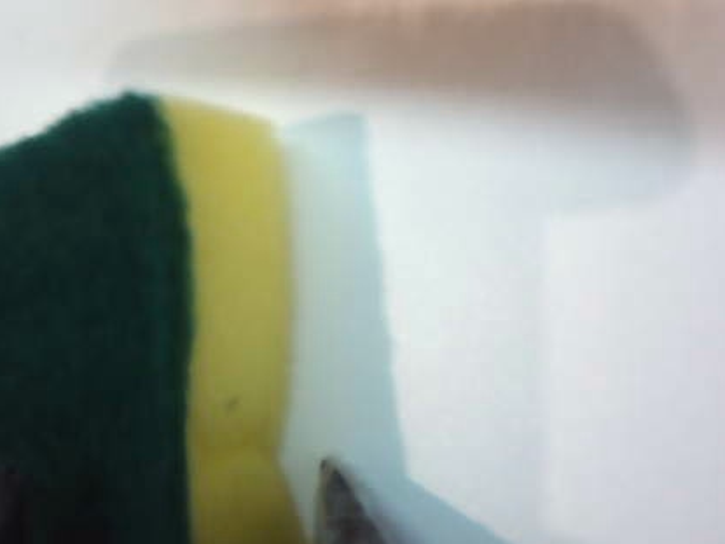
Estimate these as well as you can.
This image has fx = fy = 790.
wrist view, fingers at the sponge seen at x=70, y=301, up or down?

In the picture, up.

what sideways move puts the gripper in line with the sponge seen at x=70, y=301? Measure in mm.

From here, 14 millimetres left.

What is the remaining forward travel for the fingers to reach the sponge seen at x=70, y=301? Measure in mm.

12 millimetres in the pointing direction.

